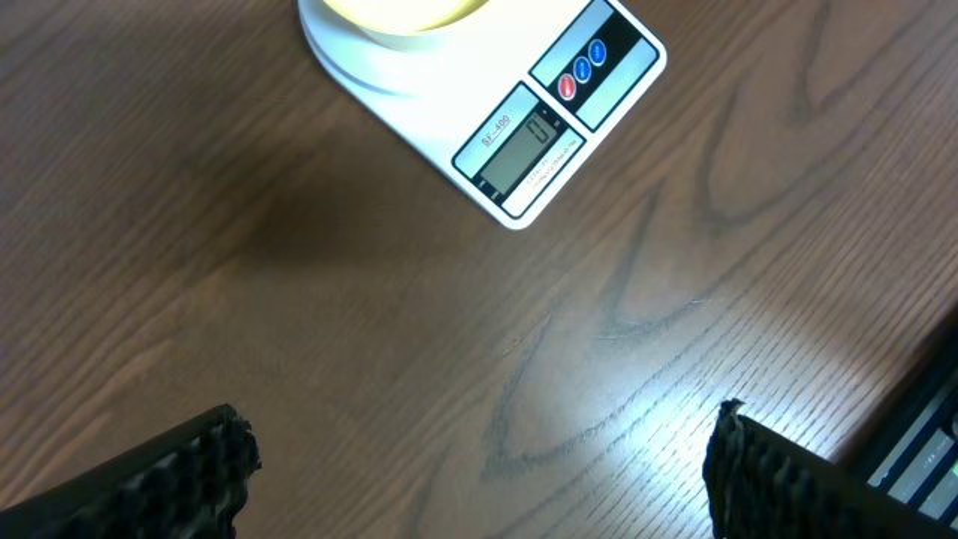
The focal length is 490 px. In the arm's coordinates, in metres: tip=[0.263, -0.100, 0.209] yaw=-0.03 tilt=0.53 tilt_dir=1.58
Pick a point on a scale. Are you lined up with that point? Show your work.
Scale: at (506, 92)
Going straight down, the gripper lands at: (489, 347)
Error right in the image ≈ 0.009 m
Error up in the image ≈ 0.157 m
Image right, in the arm's axes = (cos(yaw), sin(yaw)) = (cos(-0.03), sin(-0.03)) = (1.000, -0.030)
Image up, in the arm's axes = (-sin(yaw), cos(yaw)) = (0.030, 1.000)
Move = error right × image right + error up × image up = 0.009 × (1.000, -0.030) + 0.157 × (0.030, 1.000) = (0.014, 0.157) m
New position = tip + move = (0.263, -0.100) + (0.014, 0.157) = (0.277, 0.057) m
Distance to move = √(0.014² + 0.157²) = 0.158 m
Lined up (within 0.02 m)? 0.158 ≥ 0.02, so no
